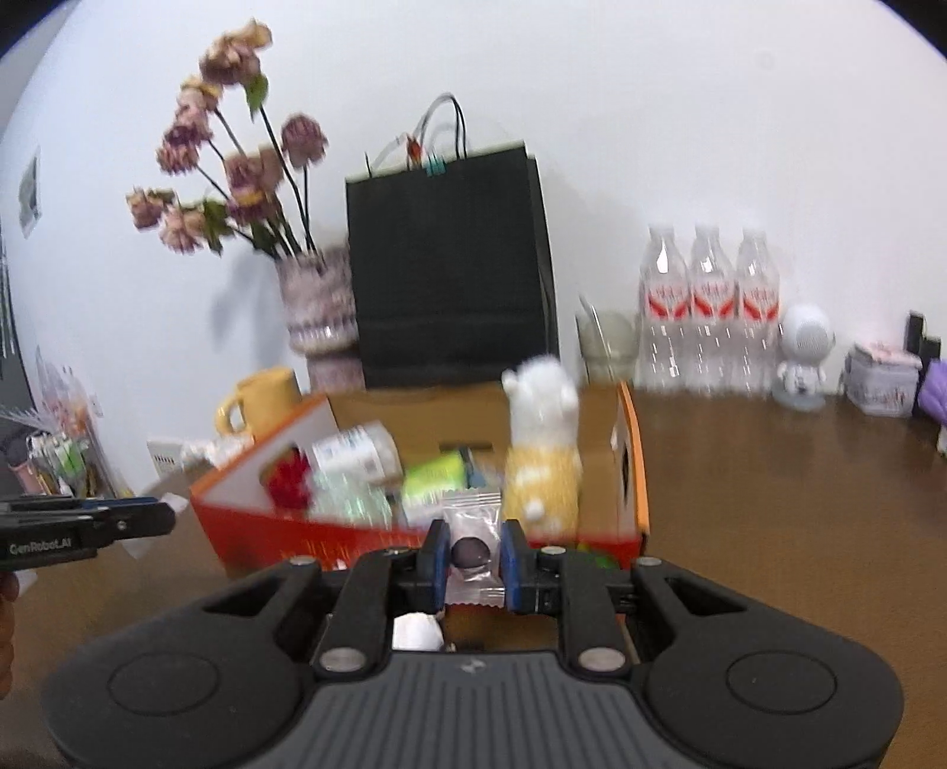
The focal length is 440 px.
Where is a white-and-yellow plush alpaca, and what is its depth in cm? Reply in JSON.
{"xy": [544, 465], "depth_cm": 31.1}
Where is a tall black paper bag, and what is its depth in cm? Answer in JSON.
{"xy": [451, 265], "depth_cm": 51.3}
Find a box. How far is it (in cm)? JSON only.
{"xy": [251, 535], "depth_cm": 28.8}
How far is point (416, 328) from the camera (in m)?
0.56
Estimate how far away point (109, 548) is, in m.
0.36
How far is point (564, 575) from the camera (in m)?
0.09
